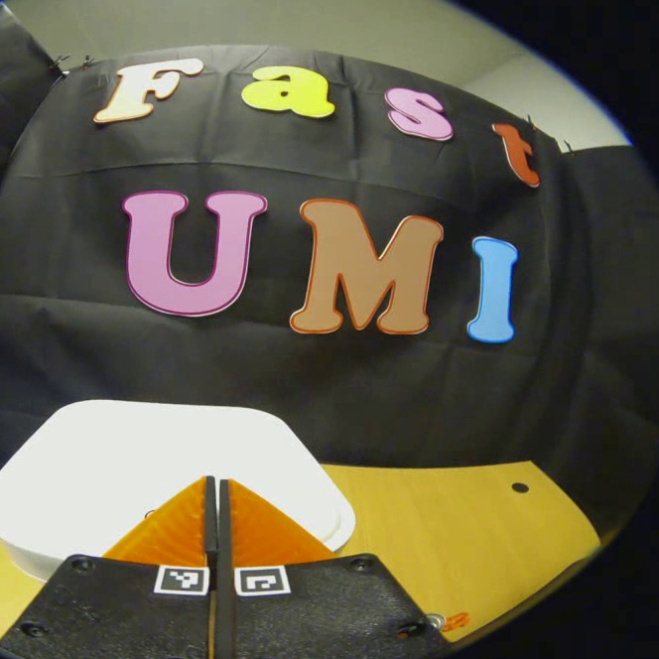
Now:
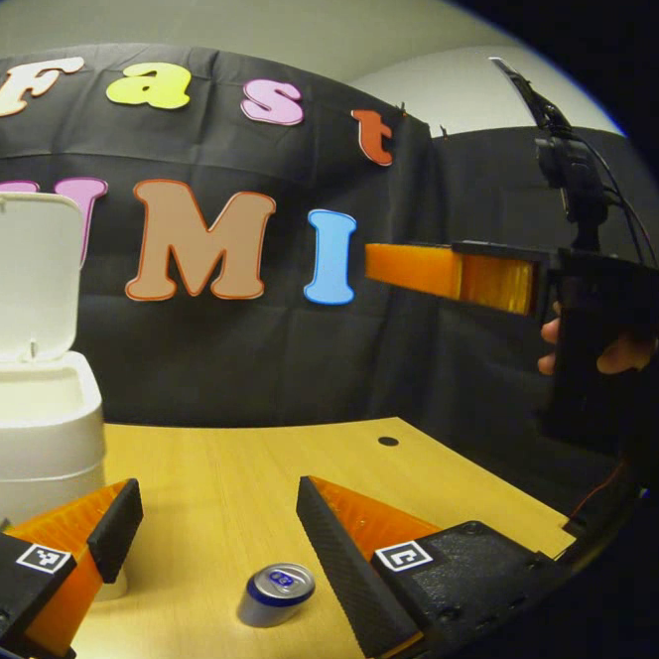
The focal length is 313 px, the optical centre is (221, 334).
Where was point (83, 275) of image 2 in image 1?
[242, 300]
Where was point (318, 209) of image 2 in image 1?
[481, 237]
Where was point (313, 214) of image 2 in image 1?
[477, 242]
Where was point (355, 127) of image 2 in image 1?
[500, 143]
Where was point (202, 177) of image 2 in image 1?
[366, 197]
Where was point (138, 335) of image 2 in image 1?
[295, 368]
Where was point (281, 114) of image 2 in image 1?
[431, 128]
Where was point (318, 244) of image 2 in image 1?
[482, 276]
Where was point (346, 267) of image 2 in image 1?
[509, 302]
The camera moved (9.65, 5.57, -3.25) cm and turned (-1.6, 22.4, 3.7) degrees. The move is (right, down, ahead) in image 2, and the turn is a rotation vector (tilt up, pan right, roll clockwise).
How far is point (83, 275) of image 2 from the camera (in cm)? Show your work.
Match in image 1: (242, 300)
Lens distortion: too large to triangulate
Estimated depth ≈ 62.1 cm
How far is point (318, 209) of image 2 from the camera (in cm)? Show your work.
Match in image 1: (481, 237)
Lens distortion: too large to triangulate
Estimated depth ≈ 69.4 cm
